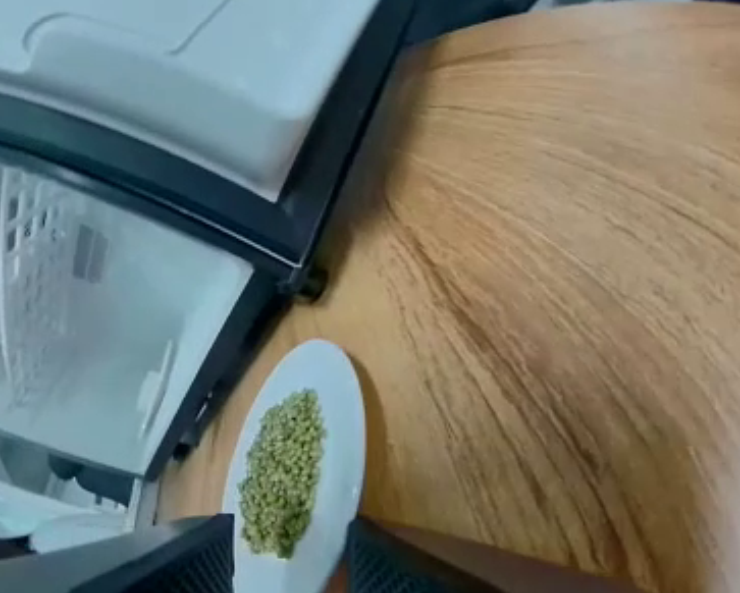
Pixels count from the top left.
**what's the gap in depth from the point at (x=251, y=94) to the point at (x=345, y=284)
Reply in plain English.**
Around 0.065 metres, I think.

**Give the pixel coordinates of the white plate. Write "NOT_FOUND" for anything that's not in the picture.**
(x=339, y=420)

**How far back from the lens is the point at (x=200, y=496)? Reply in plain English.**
0.233 metres or so.

